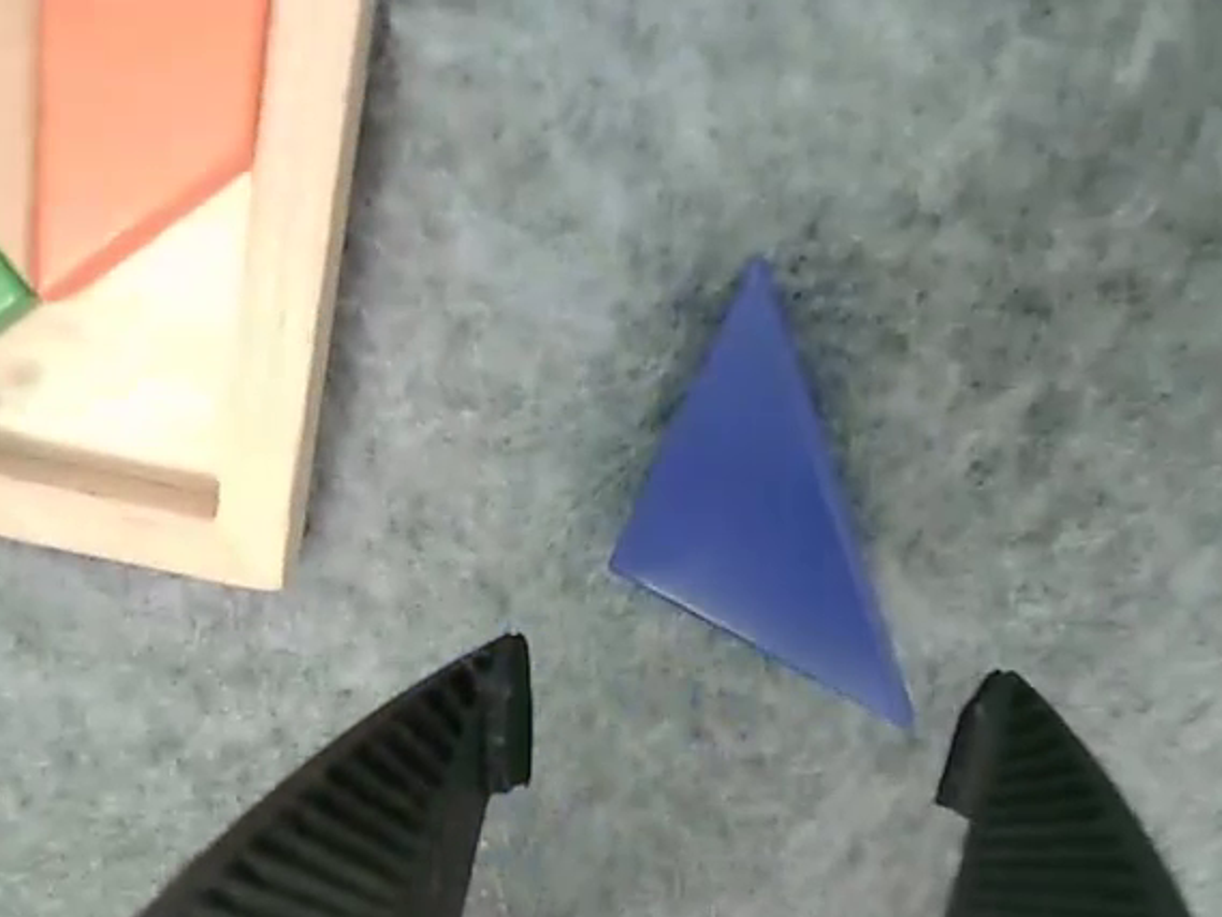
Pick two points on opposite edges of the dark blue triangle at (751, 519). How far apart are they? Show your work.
Physical size: about 3.3 cm
Edge pixels: (610, 565), (839, 492)
Size in pixels = sqrt((839 - 610)^2 + (565 - 492)^2) = 240 px
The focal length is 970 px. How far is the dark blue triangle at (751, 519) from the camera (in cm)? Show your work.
Distance from the camera = focal length * physical size / size in pixels = 970 * 3.3 / 240 = 13.3 cm
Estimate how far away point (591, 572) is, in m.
0.150
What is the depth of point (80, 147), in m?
0.119
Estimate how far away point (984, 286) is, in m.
0.135
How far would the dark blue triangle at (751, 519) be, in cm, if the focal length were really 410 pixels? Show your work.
Distance from the camera = focal length * physical size / size in pixels = 410 * 3.3 / 240 = 5.6 cm
